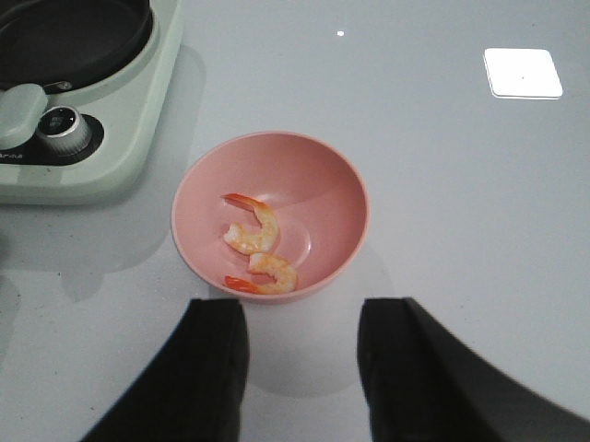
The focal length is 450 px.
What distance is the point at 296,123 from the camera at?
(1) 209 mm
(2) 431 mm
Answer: 2
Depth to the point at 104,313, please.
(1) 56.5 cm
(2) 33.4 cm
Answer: 2
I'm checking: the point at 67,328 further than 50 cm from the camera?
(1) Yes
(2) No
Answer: 2
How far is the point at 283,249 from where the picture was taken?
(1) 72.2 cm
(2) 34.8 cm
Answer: 2
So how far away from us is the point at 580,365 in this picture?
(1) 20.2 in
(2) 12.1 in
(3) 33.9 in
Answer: 2
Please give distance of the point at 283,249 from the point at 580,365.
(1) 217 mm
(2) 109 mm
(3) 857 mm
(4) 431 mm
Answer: 1
